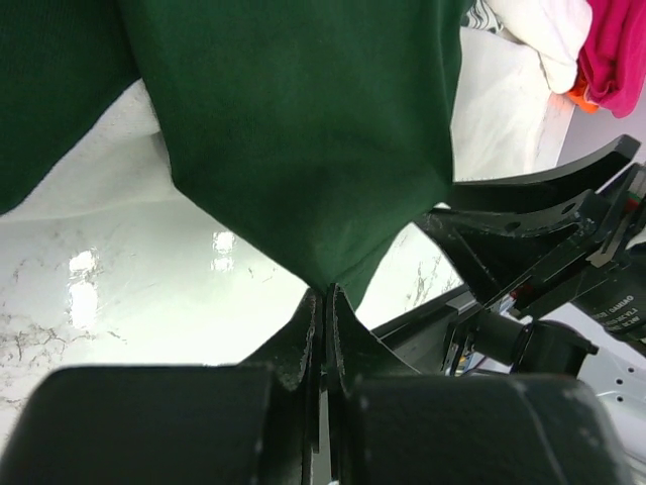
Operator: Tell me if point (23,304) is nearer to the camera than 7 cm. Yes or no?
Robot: no
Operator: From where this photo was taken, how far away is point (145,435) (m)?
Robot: I'd say 0.031 m.
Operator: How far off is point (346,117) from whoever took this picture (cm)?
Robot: Approximately 19.0 cm.
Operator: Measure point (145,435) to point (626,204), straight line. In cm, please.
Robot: Close to 22.1 cm.
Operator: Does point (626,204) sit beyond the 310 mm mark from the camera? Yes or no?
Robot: no
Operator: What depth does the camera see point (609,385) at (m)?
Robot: It's 0.432 m away.
